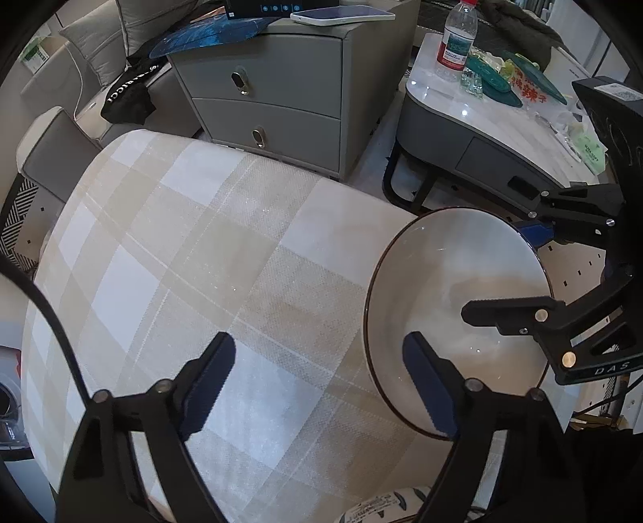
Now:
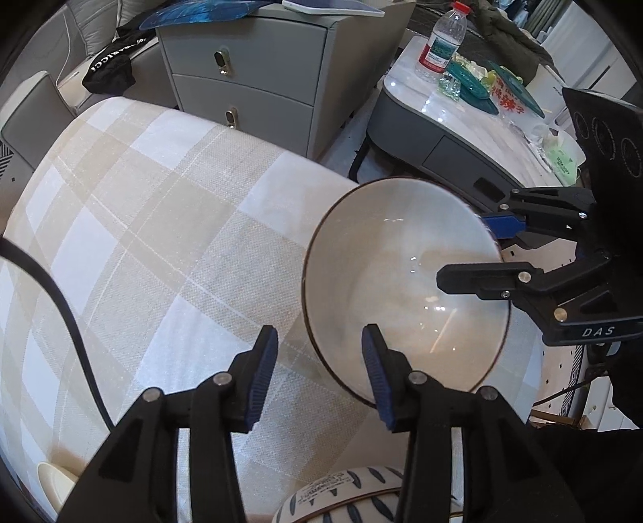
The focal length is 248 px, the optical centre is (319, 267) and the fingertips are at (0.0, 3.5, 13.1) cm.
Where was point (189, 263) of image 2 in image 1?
[235, 302]
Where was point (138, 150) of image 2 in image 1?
[169, 186]
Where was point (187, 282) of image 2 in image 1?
[235, 321]
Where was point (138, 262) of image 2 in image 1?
[183, 303]
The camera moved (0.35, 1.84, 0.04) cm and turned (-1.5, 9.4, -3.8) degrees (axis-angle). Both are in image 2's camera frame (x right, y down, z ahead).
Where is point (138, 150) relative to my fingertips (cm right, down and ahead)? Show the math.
In image 1: (169, 186)
Lens distortion: too large to triangulate
Estimated depth ≈ 17.0 cm
Right of the camera ≈ -17.3 cm
Down from the camera ≈ -11.3 cm
Offset = (right, down, depth) − fingertips = (-17.3, -11.3, 17.0) − (0.0, 3.5, 13.1) = (-17.3, -14.8, 3.9) cm
Would closing now pinch that exact spot? no
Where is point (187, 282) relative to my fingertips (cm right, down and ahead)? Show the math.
In image 1: (235, 321)
Lens distortion: significant, but it mostly cancels in the depth
Without the rotation = (235, 321) rotated by (1.5, -9.4, 3.8) degrees = (184, 311)
Shift in y = 311 − 282 = 29 px
Pixels from centre = 311 − 267 = 44 px
Depth = (focal length × move down − pixels from centre × move ahead) ÷ shift = (248 × 1.84 − 44 × 0.04) ÷ 29 = (456.32 − 1.76) ÷ 29 = 454.56 ÷ 29 = 15.7 cm
Right of the camera ≈ -9.4 cm
Down from the camera ≈ 1.1 cm
Offset = (right, down, depth) − fingertips = (-9.4, 1.1, 15.7) − (0.0, 3.5, 13.1) = (-9.4, -2.4, 2.6) cm
Would closing now pinch that exact spot? no
